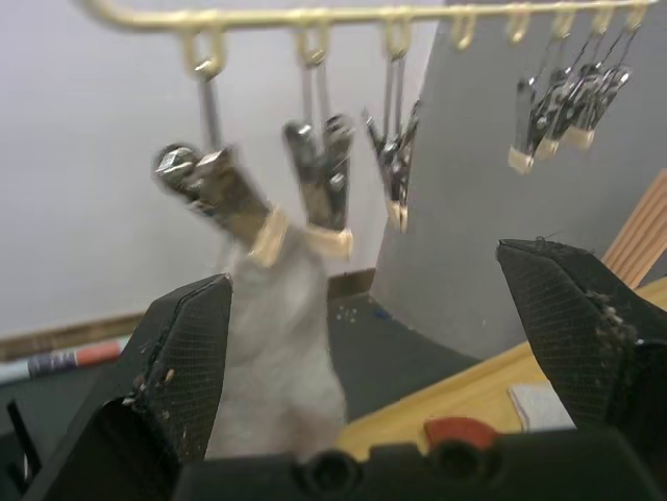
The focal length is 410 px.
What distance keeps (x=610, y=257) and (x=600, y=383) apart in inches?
18.43

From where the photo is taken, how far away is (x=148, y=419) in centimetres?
6.3

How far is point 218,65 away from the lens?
5.11 inches

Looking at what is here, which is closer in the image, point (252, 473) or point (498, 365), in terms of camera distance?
point (252, 473)

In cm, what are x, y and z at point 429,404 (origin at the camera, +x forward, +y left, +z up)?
(36.3, -8.0, -13.8)

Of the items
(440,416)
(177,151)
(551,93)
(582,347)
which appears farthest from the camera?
(440,416)

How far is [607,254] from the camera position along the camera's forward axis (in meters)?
0.465

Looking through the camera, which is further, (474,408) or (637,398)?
(474,408)

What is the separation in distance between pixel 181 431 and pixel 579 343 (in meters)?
0.072

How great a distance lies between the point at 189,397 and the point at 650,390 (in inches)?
2.99

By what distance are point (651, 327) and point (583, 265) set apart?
20 mm

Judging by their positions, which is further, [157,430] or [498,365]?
[498,365]

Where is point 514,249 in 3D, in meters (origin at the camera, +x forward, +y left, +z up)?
(0.100, -0.042, -0.001)

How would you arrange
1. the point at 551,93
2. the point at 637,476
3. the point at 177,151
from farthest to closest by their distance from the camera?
the point at 551,93 → the point at 177,151 → the point at 637,476

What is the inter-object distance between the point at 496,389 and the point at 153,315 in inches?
14.83

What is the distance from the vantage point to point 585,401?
74 mm

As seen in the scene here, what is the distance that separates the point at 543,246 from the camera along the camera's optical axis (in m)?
0.093

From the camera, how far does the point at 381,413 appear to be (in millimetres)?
354

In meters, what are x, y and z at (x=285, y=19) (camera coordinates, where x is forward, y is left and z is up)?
(0.132, 0.017, 0.073)

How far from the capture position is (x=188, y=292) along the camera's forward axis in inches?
3.55

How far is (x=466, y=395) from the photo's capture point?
1.234ft

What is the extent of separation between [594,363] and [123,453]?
0.078 metres

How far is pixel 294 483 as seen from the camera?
2.07 inches
